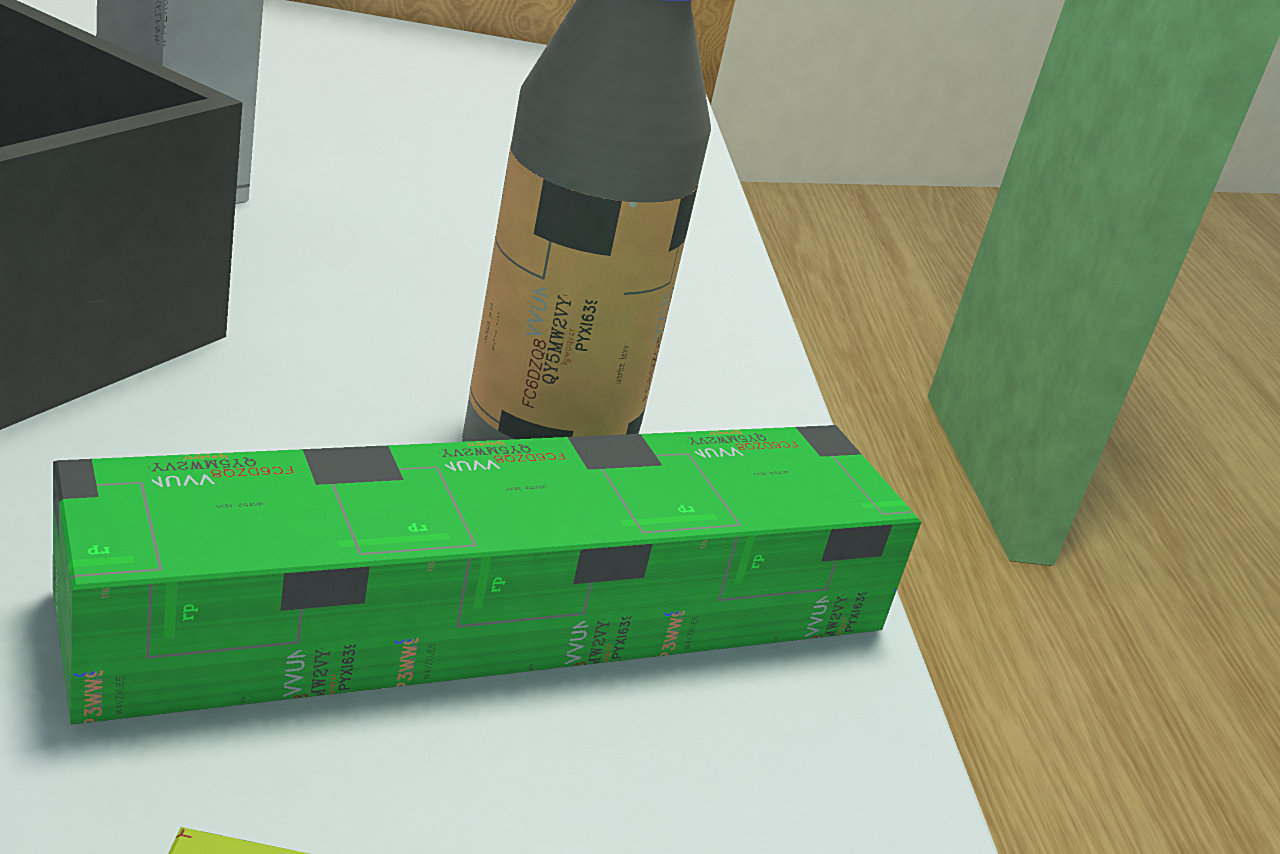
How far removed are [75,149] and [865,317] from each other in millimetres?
2531

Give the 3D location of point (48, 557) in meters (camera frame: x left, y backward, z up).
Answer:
(0.139, -0.351, -0.031)

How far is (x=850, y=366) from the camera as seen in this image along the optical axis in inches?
104.05

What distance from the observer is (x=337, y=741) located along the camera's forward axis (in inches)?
12.56

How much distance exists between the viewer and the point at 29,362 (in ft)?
1.275

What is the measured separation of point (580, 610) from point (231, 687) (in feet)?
0.260

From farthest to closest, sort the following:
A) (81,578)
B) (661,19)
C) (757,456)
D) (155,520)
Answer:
(757,456)
(661,19)
(155,520)
(81,578)

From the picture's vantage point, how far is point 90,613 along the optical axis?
11.57 inches

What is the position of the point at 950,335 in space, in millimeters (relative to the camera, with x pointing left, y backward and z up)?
(-525, -2524, 155)

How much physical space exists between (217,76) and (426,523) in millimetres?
241

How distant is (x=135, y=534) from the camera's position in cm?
30.6

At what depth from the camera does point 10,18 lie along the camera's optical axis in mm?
444

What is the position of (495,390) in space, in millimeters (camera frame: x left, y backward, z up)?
(39, -407, 10)

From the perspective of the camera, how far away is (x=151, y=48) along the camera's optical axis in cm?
48.9

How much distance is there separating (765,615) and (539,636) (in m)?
0.060

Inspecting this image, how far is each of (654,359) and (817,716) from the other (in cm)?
11.0

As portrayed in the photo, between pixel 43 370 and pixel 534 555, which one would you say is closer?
pixel 534 555

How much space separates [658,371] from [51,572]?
0.209 metres

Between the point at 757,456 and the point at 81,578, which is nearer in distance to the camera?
the point at 81,578

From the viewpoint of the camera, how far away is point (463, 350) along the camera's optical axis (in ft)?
1.563

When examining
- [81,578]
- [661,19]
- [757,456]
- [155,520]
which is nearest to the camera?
[81,578]

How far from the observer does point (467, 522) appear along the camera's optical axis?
1.094 feet

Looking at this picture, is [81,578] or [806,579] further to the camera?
[806,579]
